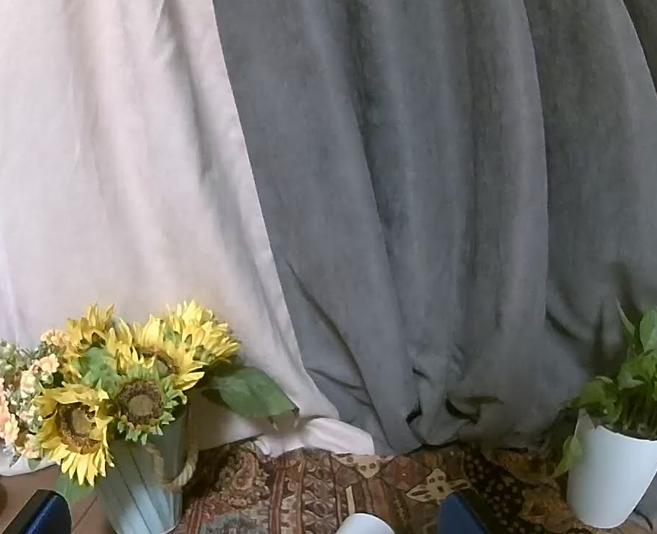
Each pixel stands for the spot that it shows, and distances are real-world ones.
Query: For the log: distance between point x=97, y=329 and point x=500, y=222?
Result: 463 mm.
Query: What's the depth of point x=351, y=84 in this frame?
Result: 488 mm.
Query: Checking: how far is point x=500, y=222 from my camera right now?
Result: 463 mm.
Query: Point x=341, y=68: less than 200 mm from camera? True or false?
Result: False.
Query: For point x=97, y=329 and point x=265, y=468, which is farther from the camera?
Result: Point x=265, y=468.
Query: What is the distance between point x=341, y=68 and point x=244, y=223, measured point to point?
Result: 227 mm.
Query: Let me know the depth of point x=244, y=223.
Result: 552 mm.
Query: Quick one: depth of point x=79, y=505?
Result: 490 mm.
